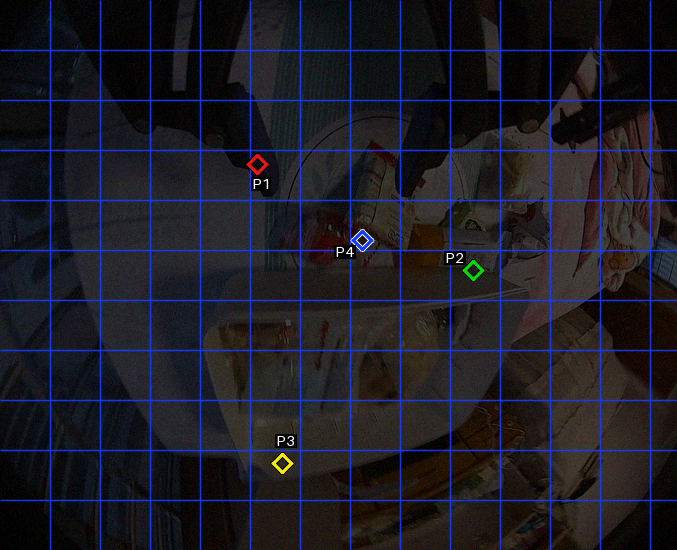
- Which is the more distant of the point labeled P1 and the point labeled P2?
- the point labeled P2
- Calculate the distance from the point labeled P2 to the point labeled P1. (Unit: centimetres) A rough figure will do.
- about 26 centimeters
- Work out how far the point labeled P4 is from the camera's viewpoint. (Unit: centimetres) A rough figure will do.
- about 24 centimeters
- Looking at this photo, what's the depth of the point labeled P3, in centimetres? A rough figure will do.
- about 24 centimeters
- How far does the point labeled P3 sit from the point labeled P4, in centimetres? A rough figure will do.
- about 28 centimeters
